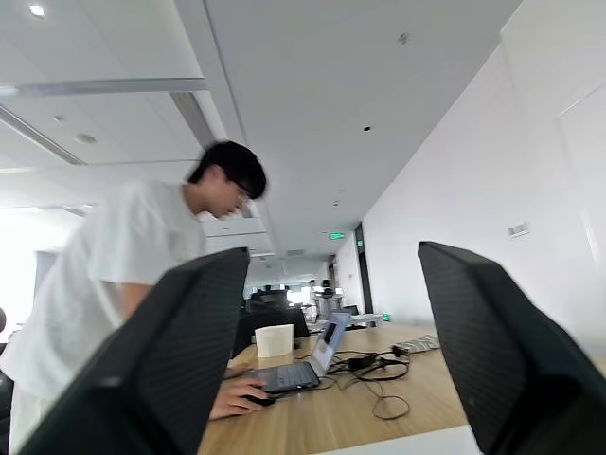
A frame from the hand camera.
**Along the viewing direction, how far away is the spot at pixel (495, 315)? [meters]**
approximately 0.066 meters

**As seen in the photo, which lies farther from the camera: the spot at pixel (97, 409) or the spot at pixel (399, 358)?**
the spot at pixel (399, 358)

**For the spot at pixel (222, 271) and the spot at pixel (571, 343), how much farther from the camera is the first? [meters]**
approximately 0.020 meters

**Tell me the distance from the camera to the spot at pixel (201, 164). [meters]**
approximately 0.888 meters

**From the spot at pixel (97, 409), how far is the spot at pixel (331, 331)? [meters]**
approximately 0.994 meters

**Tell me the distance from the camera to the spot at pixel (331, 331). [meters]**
approximately 0.993 meters

